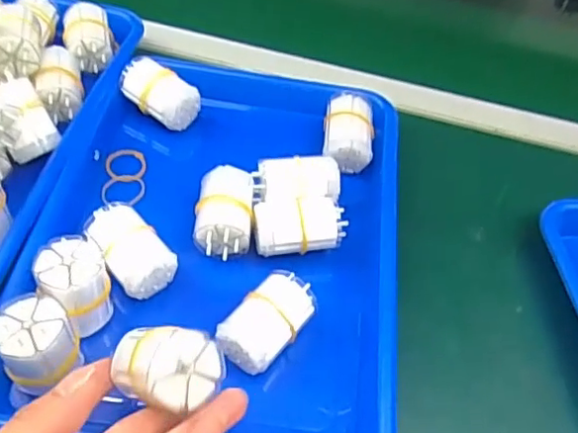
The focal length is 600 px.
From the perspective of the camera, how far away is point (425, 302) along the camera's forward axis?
0.438 metres

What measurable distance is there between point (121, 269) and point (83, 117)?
0.154 metres

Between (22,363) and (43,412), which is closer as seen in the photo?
(43,412)

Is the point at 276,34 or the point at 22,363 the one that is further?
the point at 276,34

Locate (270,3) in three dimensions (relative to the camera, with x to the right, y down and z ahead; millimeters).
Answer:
(-64, -742, 2085)

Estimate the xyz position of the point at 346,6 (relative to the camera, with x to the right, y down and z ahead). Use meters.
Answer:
(0.204, -0.740, 2.109)

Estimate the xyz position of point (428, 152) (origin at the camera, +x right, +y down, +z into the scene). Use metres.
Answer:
(0.128, -0.059, 0.552)

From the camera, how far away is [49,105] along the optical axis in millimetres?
476

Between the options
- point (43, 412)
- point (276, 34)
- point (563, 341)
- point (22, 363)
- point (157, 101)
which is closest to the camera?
point (43, 412)

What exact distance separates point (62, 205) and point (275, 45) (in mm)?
1850

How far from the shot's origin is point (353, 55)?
2.198 metres

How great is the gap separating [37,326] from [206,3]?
6.429 feet

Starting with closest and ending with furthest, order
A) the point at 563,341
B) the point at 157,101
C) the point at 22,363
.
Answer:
the point at 22,363
the point at 563,341
the point at 157,101

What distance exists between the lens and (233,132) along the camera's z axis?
530 millimetres

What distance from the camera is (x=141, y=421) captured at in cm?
30.4

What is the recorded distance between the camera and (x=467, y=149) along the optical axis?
0.551 m

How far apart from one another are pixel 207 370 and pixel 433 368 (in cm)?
17.9

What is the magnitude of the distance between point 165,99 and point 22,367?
0.812ft

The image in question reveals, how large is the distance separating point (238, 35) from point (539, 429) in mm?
1948

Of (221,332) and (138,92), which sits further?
(138,92)

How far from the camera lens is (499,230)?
48.4 centimetres

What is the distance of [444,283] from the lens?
450 millimetres

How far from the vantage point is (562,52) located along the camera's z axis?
5.424 ft
